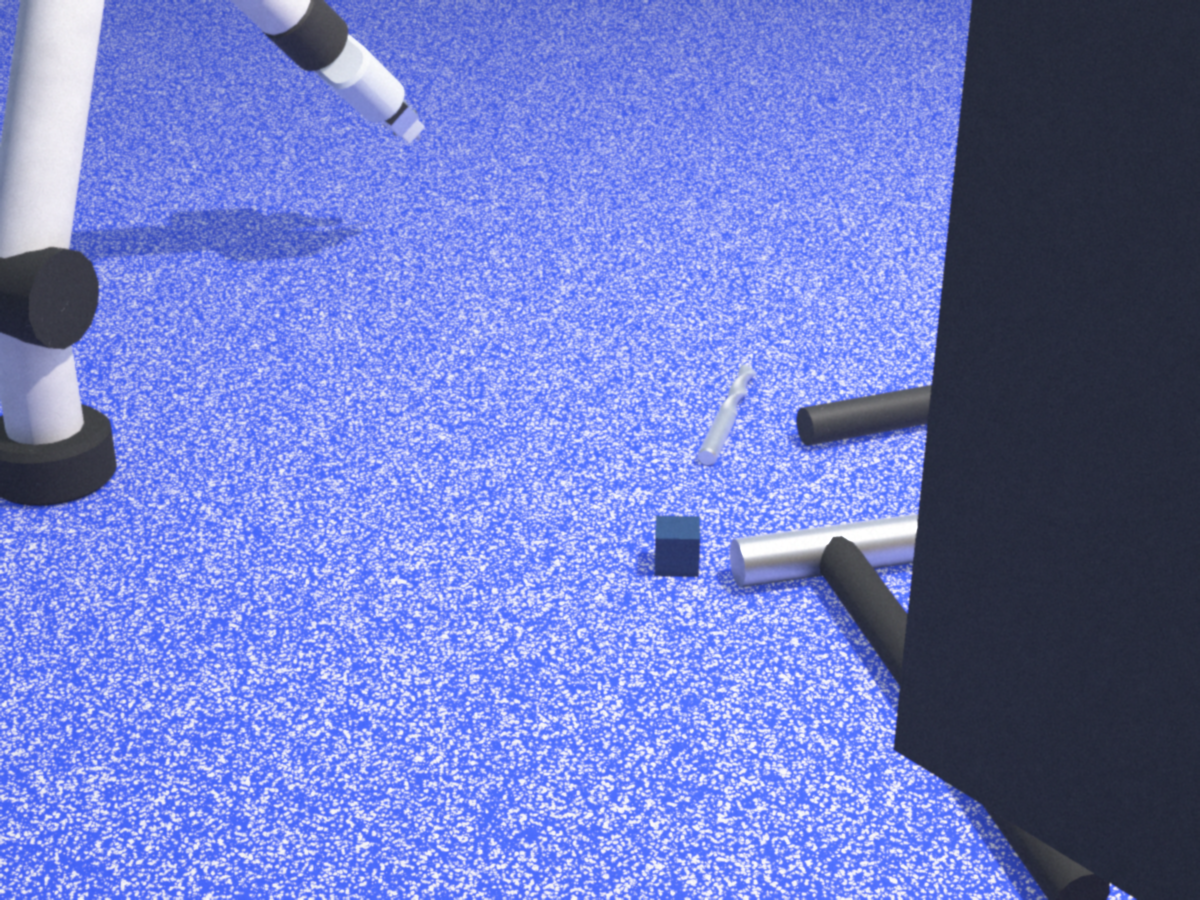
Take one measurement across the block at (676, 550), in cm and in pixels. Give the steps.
True span ≈ 3.3 cm
Endpoints: (676, 576), (678, 516)
Span in pixels = sqrt((678 - 676)^2 + (576 - 516)^2) = 60 px
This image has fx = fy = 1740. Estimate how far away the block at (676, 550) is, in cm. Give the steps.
Depth = focal length * true span / span in pixels = 1740 * 3.3 / 60 = 95.7 cm
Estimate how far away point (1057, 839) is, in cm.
63.1
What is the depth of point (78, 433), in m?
1.030
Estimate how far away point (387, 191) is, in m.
1.501
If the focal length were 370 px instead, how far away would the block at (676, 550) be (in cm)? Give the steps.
Depth = focal length * true span / span in pixels = 370 * 3.3 / 60 = 20.4 cm
